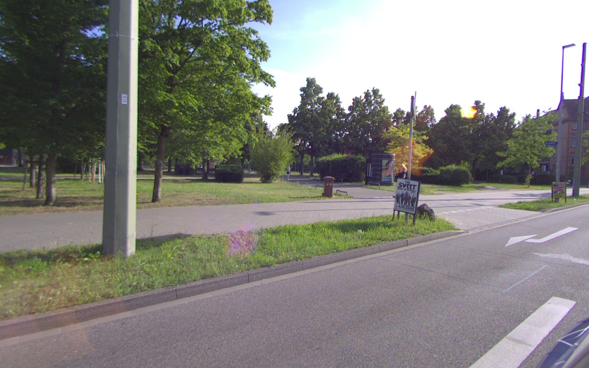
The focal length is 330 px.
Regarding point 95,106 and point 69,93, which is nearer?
point 69,93

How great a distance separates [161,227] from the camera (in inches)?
277

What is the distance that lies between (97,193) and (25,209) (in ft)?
18.6

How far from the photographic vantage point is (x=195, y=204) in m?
10.9

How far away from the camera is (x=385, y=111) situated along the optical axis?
48687 millimetres

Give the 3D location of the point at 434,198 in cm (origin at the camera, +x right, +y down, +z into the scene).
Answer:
(709, 70, 1675)

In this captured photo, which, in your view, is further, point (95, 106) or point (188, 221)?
point (95, 106)

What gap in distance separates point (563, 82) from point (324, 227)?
19.4 metres

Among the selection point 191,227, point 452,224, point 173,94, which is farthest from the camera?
point 452,224

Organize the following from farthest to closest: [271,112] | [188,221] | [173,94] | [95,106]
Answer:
[95,106] → [271,112] → [173,94] → [188,221]

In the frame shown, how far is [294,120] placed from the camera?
48192mm

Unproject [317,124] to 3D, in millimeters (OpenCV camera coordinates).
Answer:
(3101, -7829, 45387)

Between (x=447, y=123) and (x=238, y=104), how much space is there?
47708 millimetres

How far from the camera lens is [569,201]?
17.8 m

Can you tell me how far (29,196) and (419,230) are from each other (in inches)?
525

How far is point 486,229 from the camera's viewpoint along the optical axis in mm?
9206

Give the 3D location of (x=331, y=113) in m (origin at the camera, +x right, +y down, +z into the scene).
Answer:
(5.49, -10.13, 49.34)

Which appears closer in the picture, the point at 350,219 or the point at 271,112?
the point at 350,219

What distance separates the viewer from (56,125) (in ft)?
28.9

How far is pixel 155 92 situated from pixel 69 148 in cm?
319

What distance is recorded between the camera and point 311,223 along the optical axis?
7864 millimetres

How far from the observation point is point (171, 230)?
22.1ft

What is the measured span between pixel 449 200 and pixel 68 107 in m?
15.6
